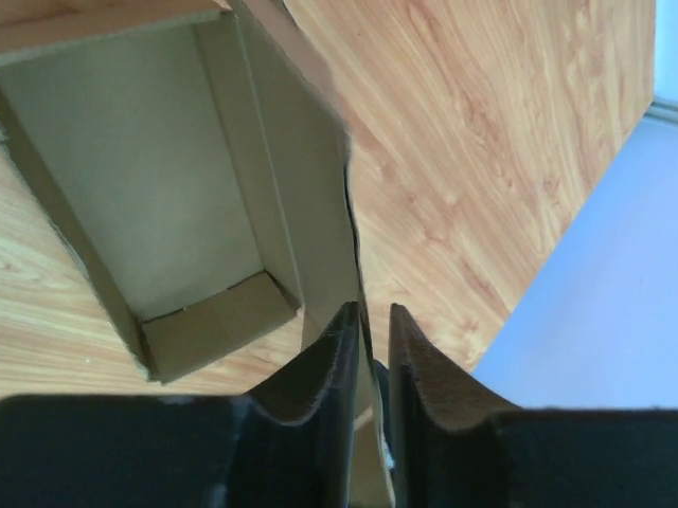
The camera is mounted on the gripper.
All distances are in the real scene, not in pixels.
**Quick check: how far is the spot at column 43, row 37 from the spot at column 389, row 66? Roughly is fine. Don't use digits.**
Two hundred twenty-one millimetres

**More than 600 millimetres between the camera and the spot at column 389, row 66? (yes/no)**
No

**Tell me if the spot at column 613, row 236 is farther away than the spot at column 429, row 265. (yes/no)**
Yes

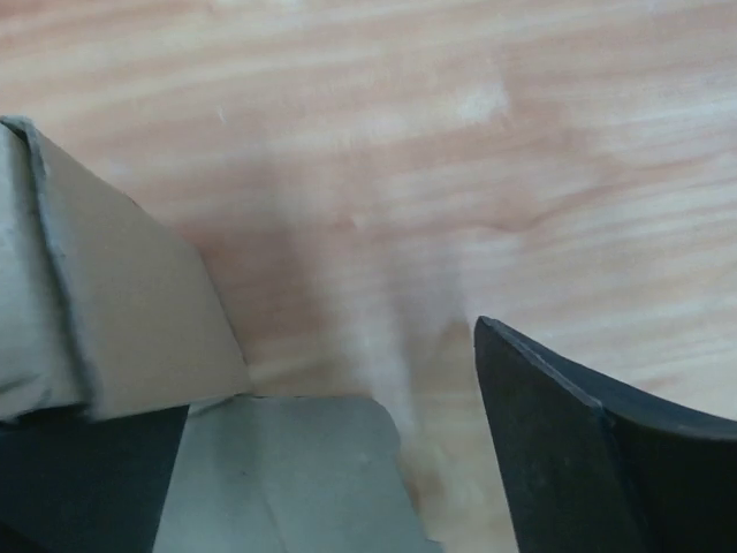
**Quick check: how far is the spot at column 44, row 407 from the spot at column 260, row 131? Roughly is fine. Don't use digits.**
One hundred twenty-nine millimetres

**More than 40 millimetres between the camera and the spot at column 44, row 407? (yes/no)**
Yes

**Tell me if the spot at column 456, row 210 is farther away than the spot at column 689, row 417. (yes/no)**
Yes

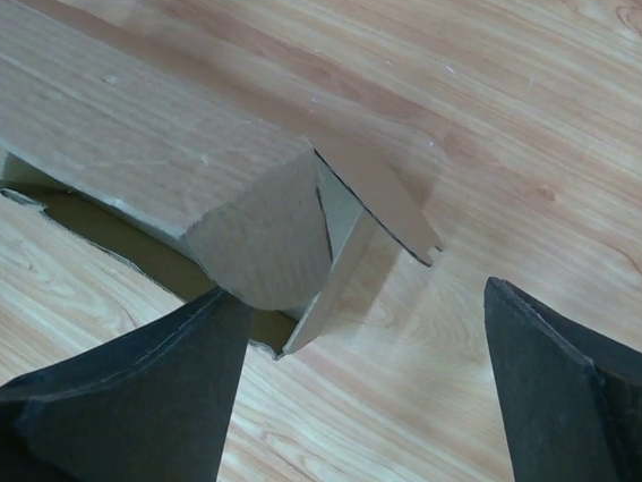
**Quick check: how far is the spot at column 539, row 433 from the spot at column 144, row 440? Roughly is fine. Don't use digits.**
Seventy-five millimetres

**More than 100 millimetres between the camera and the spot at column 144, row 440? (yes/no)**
No

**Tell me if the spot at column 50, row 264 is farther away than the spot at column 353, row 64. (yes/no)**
Yes

